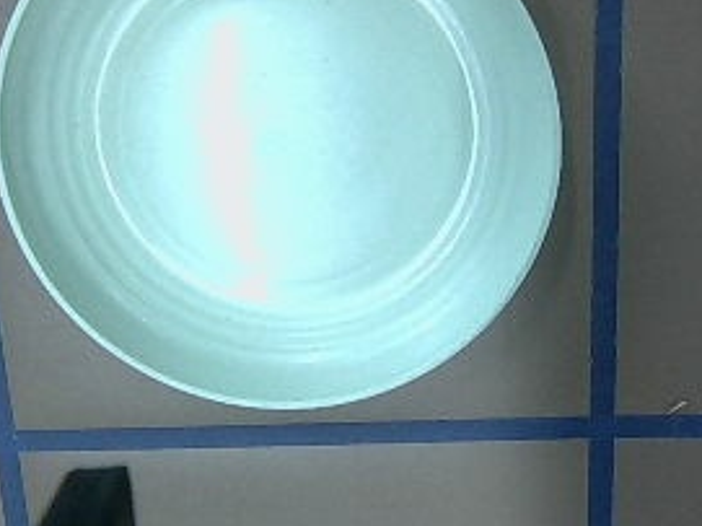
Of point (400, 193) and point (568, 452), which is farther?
point (568, 452)

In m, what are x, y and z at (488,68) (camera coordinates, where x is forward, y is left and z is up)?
(0.417, -0.048, 0.068)

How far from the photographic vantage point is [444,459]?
1.605 feet

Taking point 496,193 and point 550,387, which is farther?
point 550,387

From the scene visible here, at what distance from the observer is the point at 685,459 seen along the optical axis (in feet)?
1.584

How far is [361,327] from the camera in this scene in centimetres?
45.6

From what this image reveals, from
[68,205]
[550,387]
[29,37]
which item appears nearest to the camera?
[29,37]

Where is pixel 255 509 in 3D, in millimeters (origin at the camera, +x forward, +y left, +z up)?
(502, 39, -100)

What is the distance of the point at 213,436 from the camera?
1.613 feet

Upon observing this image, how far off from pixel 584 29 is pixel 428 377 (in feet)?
0.483

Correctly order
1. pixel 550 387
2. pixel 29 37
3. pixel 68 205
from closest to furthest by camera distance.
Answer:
pixel 29 37, pixel 68 205, pixel 550 387

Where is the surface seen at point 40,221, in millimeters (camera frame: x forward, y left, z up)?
(440, 111, 15)

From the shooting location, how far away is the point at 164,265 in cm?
45.5

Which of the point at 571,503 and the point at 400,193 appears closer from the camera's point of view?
the point at 400,193

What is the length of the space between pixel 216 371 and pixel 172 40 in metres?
0.123

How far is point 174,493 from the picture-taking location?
1.647ft

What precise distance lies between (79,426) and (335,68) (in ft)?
0.593

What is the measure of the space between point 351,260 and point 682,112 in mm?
133

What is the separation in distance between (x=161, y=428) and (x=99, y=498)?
0.360 m

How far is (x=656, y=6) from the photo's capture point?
419mm

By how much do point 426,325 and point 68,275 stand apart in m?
0.131

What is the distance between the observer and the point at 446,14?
413 mm

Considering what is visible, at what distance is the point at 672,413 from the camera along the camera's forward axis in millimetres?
476
